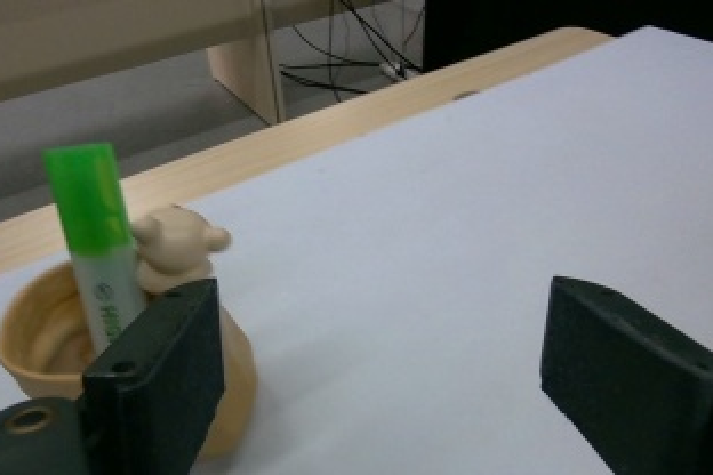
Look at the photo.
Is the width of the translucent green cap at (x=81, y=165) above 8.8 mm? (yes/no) yes
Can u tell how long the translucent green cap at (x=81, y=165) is Around 38 mm, longest side.
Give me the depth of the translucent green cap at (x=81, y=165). Estimated at 173 mm.
